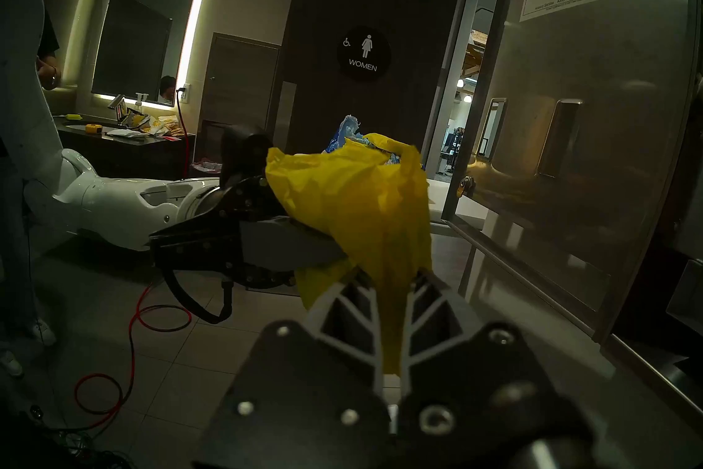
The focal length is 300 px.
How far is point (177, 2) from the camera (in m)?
2.206
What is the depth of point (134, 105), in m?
1.556
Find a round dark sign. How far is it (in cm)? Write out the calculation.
Pixel: (364, 50)
Edge pixels: (359, 26), (368, 80)
Size in pixels = sqrt((368 - 359)^2 + (80 - 26)^2) = 55 px
Real size ≈ 29.5 cm
Distance = focal length * real size / size in pixels = 300 * 29.5 / 55 = 160.9 cm
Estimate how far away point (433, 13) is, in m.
1.647
